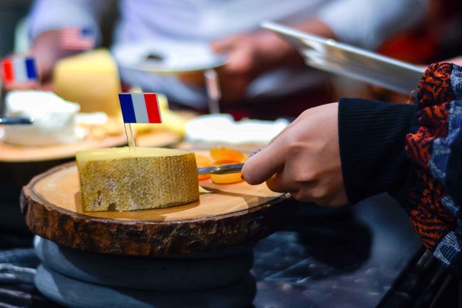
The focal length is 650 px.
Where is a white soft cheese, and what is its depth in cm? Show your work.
Location: (231, 129)
Endpoints: (184, 128), (283, 128)
Apparent size = 283 - 184 = 99 px
Real size ≈ 14.0 cm
Distance from the camera = focal length × real size / apparent size = 650 × 14.0 / 99 = 91.9 cm
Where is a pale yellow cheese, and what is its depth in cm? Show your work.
Location: (137, 179)
Endpoints: (80, 179), (196, 178)
Apparent size = √((196 - 80)² + (179 - 178)²) = 116 px
Real size ≈ 10.5 cm
Distance from the camera = focal length × real size / apparent size = 650 × 10.5 / 116 = 58.8 cm
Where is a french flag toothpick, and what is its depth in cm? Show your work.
Location: (140, 108)
Endpoints: (119, 100), (160, 113)
Apparent size = √((160 - 119)² + (113 - 100)²) = 43 px
Real size ≈ 4.0 cm
Distance from the camera = focal length × real size / apparent size = 650 × 4.0 / 43 = 60.5 cm
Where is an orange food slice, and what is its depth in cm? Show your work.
Location: (226, 154)
Endpoints: (210, 152), (244, 157)
Apparent size = √((244 - 210)² + (157 - 152)²) = 34 px
Real size ≈ 3.6 cm
Distance from the camera = focal length × real size / apparent size = 650 × 3.6 / 34 = 68.8 cm
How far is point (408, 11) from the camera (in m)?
1.161
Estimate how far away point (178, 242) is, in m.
0.553
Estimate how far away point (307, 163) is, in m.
0.541
